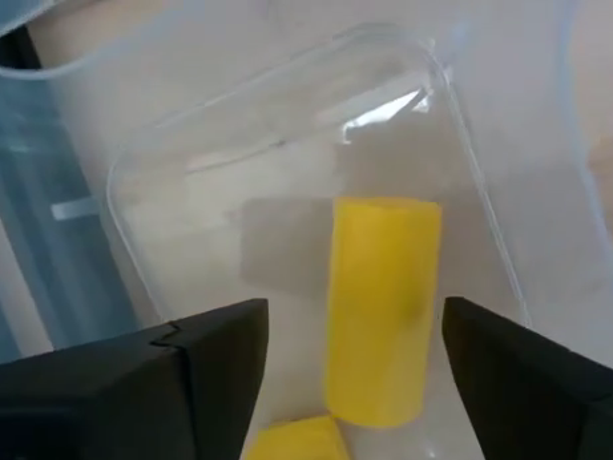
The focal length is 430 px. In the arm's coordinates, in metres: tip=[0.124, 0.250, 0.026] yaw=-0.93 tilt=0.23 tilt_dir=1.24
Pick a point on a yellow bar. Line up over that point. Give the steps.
Yellow bar: pixel (382, 309)
Going straight down, the gripper lands at: (356, 310)
Error right in the picture ≈ 0.007 m
Error up in the picture ≈ 0.001 m
Picture right, in the arm's axes = (cos(yaw), sin(yaw)) = (cos(-0.93), sin(-0.93)) = (0.598, -0.802)
Picture up, in the arm's axes = (-sin(yaw), cos(yaw)) = (0.802, 0.598)
Move = error right × picture right + error up × picture up = 0.007 × (0.598, -0.802) + 0.001 × (0.802, 0.598) = (0.005, -0.005) m
New position = tip + move = (0.124, 0.250) + (0.005, -0.005) = (0.129, 0.245) m
Length of the move = √(0.005² + (-0.005)²) = 0.007 m
Already lined up (within 0.02 m)? 0.007 < 0.02, so yes
